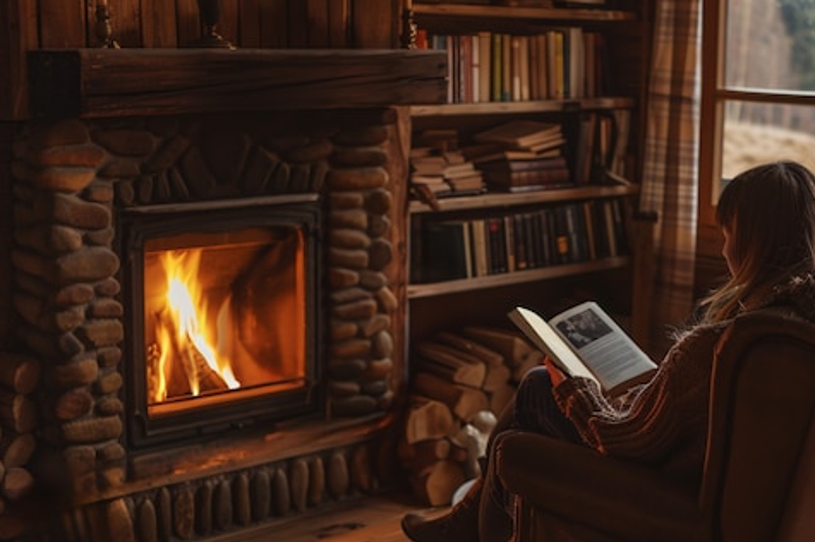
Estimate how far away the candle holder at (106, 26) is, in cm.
387.5
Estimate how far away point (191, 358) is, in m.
4.43
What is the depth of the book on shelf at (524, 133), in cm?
528.5
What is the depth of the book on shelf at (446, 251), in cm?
509.0
